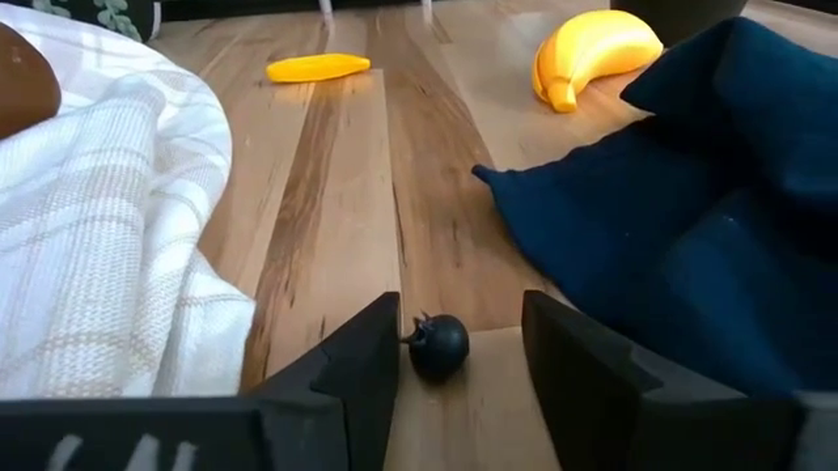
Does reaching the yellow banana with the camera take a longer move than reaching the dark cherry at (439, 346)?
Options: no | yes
yes
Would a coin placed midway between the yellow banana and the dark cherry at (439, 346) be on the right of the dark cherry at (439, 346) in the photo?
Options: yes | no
yes
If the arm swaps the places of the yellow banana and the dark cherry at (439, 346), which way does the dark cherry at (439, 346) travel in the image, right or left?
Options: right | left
right
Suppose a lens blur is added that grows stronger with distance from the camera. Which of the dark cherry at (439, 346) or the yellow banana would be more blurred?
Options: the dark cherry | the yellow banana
the yellow banana
